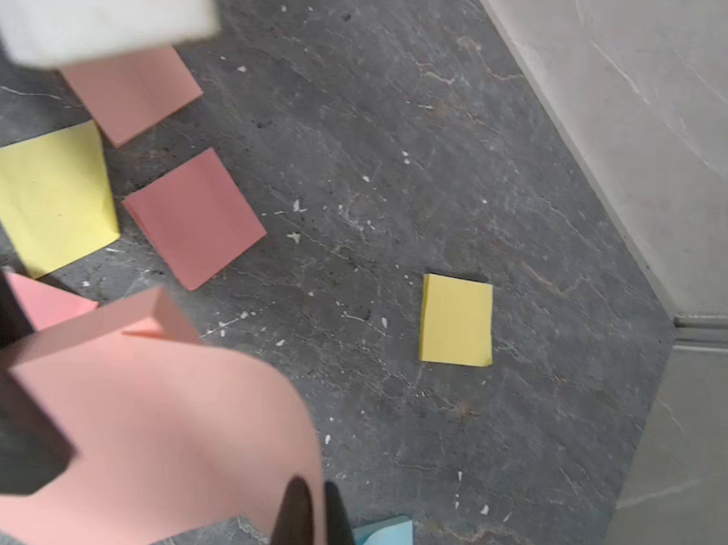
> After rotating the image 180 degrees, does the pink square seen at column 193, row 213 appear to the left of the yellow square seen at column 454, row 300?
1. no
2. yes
1.
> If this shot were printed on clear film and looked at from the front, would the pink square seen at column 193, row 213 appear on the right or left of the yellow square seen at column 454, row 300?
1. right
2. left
2.
